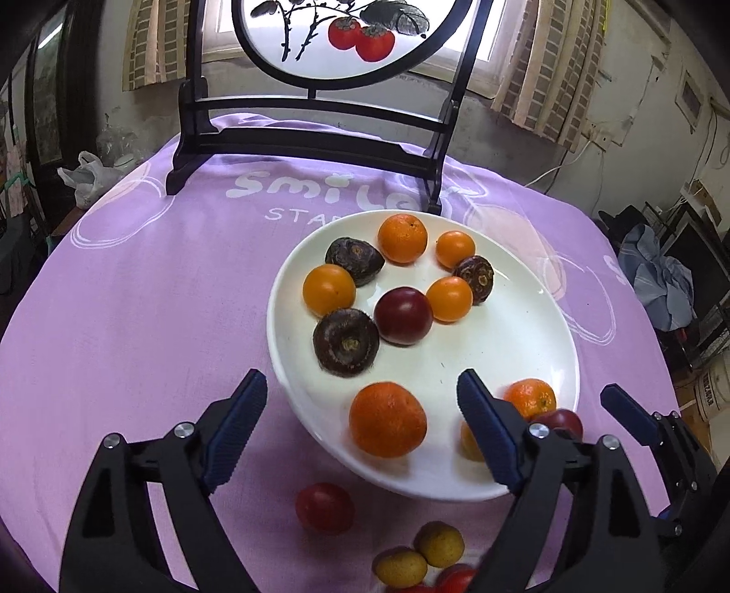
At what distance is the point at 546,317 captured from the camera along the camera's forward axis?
22.8 cm

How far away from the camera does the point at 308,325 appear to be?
19.3 cm

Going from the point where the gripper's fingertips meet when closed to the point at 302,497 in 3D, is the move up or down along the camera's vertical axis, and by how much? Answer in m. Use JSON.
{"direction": "down", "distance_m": 0.067}

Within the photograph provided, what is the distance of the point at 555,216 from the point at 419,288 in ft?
1.195

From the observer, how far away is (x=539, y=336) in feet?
0.741

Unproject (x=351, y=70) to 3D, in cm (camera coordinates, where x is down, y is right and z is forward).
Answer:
(-25.2, -1.1, 23.1)

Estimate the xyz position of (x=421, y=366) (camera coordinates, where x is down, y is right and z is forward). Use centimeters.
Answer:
(4.8, 4.4, 19.5)

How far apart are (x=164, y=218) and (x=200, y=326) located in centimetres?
16.1

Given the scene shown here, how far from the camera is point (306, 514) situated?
0.110m

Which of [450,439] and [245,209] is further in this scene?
[245,209]

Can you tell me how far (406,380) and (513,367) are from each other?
9.8cm

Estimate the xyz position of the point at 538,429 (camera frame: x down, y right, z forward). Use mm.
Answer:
(40, 56, 68)

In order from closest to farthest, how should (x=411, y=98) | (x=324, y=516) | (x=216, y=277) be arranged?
1. (x=324, y=516)
2. (x=216, y=277)
3. (x=411, y=98)

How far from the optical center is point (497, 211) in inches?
14.04

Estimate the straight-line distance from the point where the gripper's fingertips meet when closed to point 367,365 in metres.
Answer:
0.044

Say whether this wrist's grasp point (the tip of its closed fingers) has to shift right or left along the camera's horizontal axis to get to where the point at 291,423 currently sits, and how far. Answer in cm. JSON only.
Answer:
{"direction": "left", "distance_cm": 4.3}

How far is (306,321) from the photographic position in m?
0.195

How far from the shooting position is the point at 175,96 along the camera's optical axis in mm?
671

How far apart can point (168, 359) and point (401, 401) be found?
0.160 m

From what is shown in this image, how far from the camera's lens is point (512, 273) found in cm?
25.9

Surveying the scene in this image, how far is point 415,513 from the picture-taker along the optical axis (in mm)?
133

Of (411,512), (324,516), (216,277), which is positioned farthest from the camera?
(216,277)

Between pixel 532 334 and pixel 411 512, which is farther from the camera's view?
pixel 532 334

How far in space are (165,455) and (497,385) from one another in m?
0.214

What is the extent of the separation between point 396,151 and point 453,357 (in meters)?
0.266

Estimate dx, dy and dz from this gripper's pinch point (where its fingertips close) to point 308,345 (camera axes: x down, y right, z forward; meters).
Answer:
(-0.005, -0.035, 0.054)

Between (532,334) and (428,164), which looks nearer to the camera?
(532,334)
